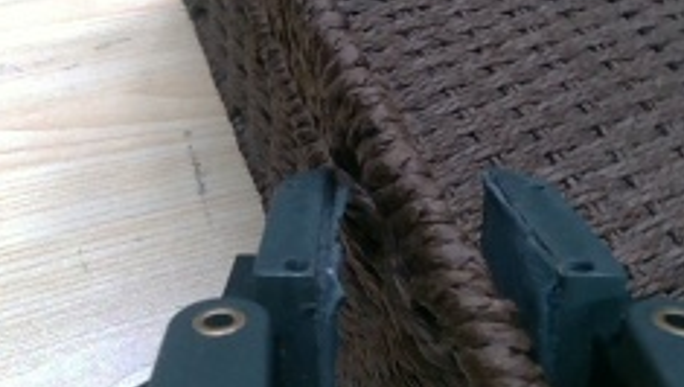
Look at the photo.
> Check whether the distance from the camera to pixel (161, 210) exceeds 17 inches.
no
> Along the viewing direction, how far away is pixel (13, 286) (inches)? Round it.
I'd say 8 inches.
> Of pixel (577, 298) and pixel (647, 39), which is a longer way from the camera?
Pixel (647, 39) is further away.
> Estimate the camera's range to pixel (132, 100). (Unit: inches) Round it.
Around 10 inches.
